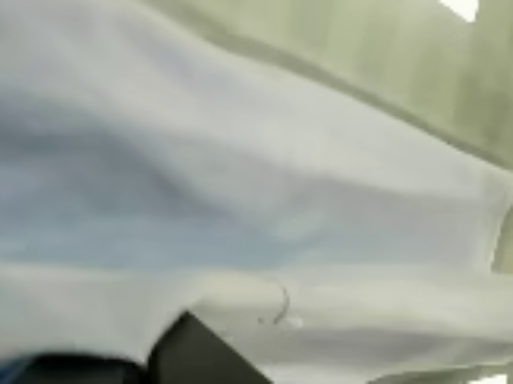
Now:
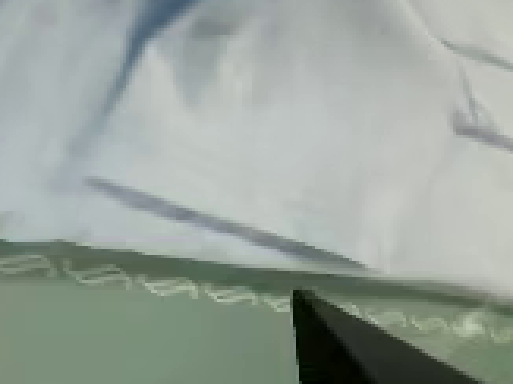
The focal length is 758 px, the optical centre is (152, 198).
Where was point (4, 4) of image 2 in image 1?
out of view
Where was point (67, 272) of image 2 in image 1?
out of view
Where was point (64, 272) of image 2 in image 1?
out of view
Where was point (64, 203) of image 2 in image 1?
out of view
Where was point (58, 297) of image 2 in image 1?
out of view
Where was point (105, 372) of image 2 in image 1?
out of view
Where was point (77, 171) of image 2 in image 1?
out of view
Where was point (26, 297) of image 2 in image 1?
out of view
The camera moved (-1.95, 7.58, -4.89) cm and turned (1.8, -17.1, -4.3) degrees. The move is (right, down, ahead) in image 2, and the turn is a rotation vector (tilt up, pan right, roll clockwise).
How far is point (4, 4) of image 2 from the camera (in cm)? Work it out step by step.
Match in image 1: out of view, so can't triangulate
Estimated depth ≈ 26.6 cm
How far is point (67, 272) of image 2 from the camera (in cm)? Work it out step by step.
Match in image 1: out of view, so can't triangulate
Estimated depth ≈ 30.0 cm
